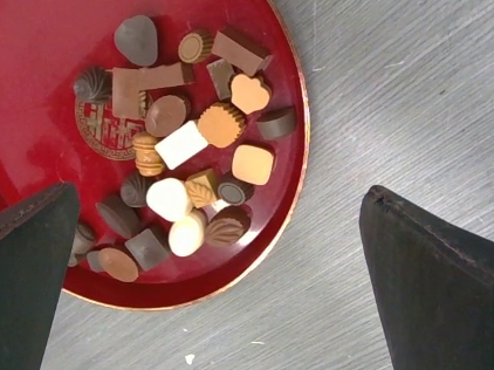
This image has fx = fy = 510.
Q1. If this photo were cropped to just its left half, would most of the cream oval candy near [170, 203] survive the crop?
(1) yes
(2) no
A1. (1)

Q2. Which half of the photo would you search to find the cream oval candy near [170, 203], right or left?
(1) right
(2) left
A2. (2)

